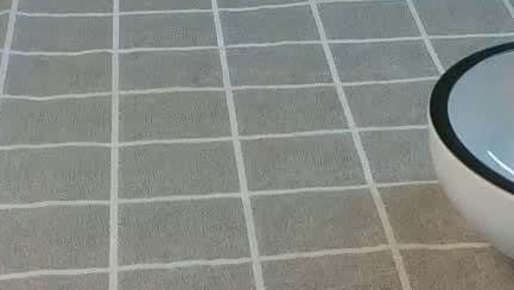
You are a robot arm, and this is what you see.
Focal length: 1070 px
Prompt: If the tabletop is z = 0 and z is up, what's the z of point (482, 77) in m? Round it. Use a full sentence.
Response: Relative to the tabletop, the height of point (482, 77) is 0.05 m.

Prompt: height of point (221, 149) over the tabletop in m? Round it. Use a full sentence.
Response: Relative to the tabletop, the height of point (221, 149) is 0.00 m.

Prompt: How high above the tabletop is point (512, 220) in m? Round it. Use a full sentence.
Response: Measured up from the tabletop, point (512, 220) is at 0.04 m.

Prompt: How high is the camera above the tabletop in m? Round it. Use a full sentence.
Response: The camera is 0.23 m above the tabletop.

